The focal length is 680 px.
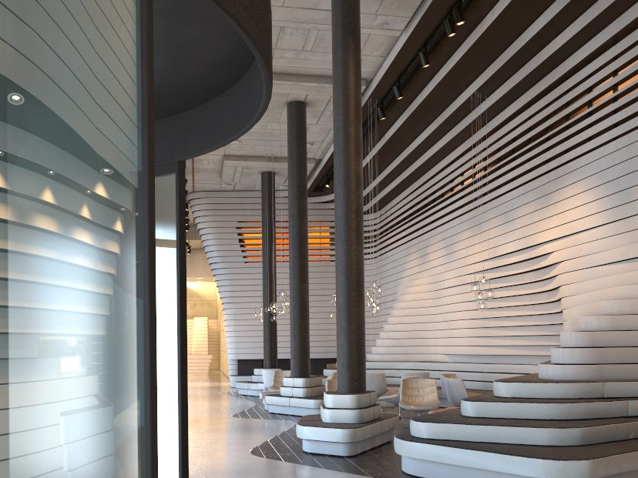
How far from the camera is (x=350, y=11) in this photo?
30.0 feet

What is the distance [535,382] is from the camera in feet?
22.6

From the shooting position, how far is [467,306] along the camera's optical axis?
1365 centimetres

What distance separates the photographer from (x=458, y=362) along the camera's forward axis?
544 inches

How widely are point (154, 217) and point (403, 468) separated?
5.56m

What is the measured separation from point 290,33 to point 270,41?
333 inches

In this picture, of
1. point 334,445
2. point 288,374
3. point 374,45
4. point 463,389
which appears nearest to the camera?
point 334,445

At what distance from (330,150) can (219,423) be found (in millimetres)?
7886

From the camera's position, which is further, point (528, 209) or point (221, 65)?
point (528, 209)

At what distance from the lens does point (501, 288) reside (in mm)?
12490

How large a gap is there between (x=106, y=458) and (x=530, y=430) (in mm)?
5121

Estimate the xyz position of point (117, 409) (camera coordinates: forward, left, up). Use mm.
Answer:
(1756, 530, -448)

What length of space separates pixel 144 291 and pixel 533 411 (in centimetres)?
554

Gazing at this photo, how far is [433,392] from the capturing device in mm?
10505

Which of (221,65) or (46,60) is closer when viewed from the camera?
(46,60)

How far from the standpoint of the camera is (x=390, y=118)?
14385mm

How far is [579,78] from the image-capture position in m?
10.00

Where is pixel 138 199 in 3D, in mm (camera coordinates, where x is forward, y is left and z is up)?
(1899, 493, 104)

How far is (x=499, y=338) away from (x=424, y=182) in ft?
17.0

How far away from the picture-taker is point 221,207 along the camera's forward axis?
70.5 feet

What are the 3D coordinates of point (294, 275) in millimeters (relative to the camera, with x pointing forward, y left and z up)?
(12989, 461, -693)

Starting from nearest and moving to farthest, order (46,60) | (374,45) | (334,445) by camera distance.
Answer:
(46,60)
(334,445)
(374,45)

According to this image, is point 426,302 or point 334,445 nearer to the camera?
point 334,445
